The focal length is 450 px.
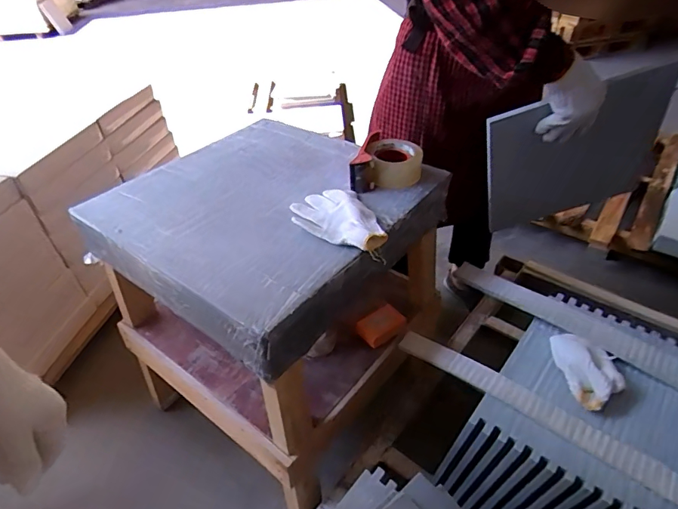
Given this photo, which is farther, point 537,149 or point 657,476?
point 537,149

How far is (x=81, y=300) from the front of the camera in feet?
4.32

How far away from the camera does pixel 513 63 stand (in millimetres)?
679

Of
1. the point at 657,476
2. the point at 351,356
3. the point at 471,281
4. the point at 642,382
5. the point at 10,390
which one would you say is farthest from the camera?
the point at 351,356

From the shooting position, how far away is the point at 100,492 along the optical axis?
98.8 centimetres

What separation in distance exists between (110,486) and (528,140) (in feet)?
3.68

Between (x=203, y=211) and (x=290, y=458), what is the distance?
44.9cm

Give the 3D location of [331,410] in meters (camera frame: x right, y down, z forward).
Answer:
(-0.013, 0.284, 0.822)

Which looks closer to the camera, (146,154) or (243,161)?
(243,161)

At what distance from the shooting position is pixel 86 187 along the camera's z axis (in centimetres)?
130.0

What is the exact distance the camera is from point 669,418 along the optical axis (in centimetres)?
62.9

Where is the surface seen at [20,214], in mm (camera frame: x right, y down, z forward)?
(-796, -101, 1130)

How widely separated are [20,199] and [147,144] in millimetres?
516

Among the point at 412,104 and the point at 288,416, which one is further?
the point at 412,104

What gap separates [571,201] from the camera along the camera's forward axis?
950mm

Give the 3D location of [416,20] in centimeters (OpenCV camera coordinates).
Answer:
(15.6, -47.3, 91.2)

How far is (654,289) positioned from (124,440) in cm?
174.0

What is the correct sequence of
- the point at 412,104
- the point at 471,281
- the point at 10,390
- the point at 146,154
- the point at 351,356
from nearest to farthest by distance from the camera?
the point at 10,390
the point at 471,281
the point at 351,356
the point at 412,104
the point at 146,154

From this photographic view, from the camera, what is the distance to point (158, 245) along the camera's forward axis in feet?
2.35

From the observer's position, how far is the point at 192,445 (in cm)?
109.3

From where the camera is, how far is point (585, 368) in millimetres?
657

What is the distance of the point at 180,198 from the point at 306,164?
10.11 inches

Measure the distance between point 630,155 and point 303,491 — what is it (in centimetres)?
85.7
